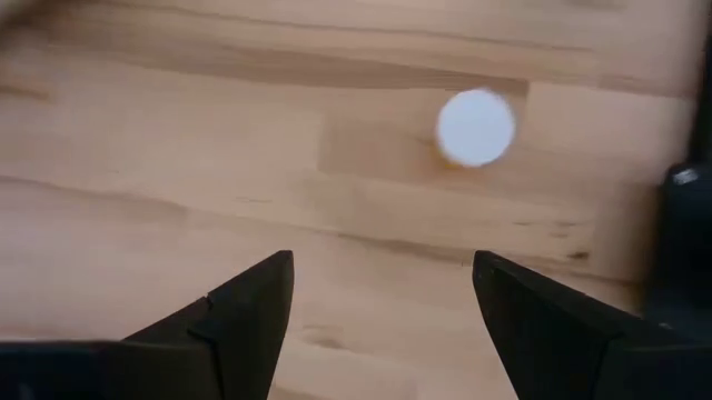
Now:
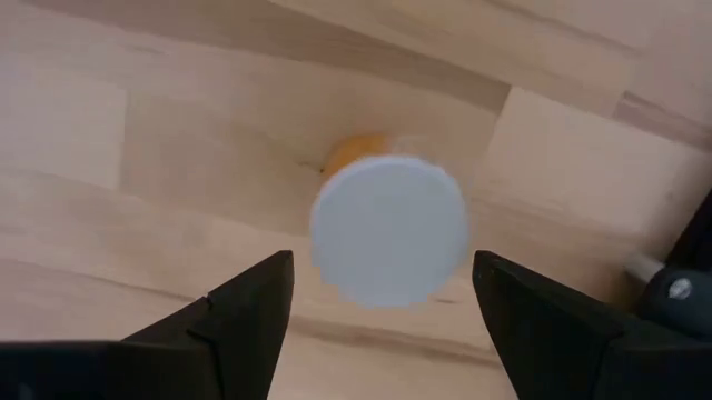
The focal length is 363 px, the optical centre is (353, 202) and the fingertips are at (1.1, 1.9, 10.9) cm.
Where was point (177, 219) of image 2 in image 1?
[352, 183]
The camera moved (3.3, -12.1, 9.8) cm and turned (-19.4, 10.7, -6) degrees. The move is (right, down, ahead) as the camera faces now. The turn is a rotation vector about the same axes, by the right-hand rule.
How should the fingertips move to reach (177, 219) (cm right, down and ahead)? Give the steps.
Match in image 1: (352, 183)
Lens distortion: small
With the camera's turn undone = (352, 183) rotated by (19.4, -10.7, 6) degrees = (289, 47)
Disparity in y = 47 - 219 = -172 px
Pixels from centre = 47 - 202 = -155 px
Depth = (focal length * move down - pixels from centre * move ahead) / disparity = (363 * (-12.1) - (-155) * 9.8) / (-172) = (-4392.3 - (-1519)) / (-172) = -2873.3 / (-172) = 16.7 cm
Right of the camera = (x - centre x) * depth / focal length = (177 - 353) * 16.7 / 363 = -8.1 cm
Down from the camera = (y - centre y) * depth / focal length = (219 - 202) * 16.7 / 363 = 0.8 cm
From the fingertips = (right, down, depth) - fingertips = (-8.1, 0.8, 16.7) - (1.1, 1.9, 10.9) = (-9.2, -1.1, 5.8) cm
Between the fingers? no
